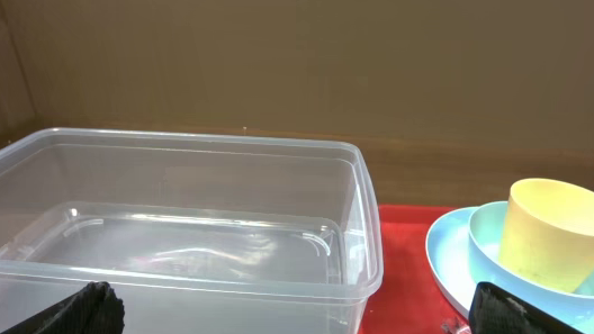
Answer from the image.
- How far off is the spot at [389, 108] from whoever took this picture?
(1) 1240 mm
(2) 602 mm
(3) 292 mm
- (2)
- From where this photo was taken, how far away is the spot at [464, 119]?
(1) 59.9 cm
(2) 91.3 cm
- (1)
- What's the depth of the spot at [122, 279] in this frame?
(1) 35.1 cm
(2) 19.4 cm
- (2)
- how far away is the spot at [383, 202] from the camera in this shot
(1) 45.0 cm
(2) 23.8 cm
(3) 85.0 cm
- (1)
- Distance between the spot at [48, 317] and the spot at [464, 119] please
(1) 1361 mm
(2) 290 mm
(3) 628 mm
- (3)
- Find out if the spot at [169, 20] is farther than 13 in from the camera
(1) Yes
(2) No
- (1)
